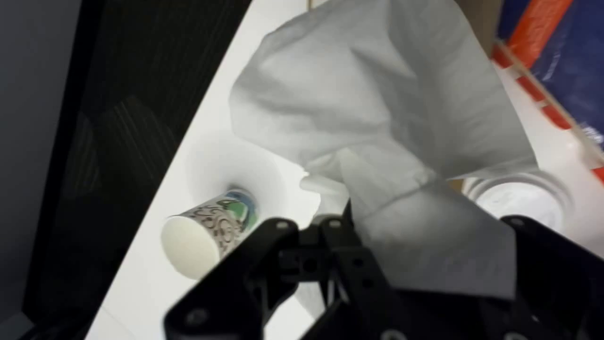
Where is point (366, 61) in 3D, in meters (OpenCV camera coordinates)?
(0.025, -0.045, 0.141)

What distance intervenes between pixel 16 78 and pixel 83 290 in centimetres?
162.6

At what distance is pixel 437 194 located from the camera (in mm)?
125

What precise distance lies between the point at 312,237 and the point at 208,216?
29.9 centimetres

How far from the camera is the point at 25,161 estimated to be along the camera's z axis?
166.9cm

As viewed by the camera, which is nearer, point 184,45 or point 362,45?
point 362,45

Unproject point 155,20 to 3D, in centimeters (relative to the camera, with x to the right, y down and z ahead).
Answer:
(-60.5, -61.0, 140.0)

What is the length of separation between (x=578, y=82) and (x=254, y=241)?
0.902 ft

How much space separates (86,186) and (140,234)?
1.655 m

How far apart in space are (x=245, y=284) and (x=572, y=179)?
1.120 ft

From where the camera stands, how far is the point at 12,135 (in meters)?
1.525

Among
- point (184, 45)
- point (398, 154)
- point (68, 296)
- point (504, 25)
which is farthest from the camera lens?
point (68, 296)

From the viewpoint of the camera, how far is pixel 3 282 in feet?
6.947

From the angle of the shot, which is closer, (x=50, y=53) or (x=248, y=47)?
(x=248, y=47)

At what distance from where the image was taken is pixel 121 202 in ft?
6.199

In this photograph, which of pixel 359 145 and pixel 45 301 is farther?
pixel 45 301

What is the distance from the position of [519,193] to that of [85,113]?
1.957 m

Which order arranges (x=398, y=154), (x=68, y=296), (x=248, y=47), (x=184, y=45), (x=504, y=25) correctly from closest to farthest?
(x=398, y=154) < (x=504, y=25) < (x=248, y=47) < (x=184, y=45) < (x=68, y=296)

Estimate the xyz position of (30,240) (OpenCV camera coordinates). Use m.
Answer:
(-1.647, 0.415, 2.083)

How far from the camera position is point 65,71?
5.059ft

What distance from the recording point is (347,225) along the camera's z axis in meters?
0.124

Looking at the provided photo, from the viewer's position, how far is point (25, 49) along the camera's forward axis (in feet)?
4.382

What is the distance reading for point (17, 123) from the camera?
4.955 feet
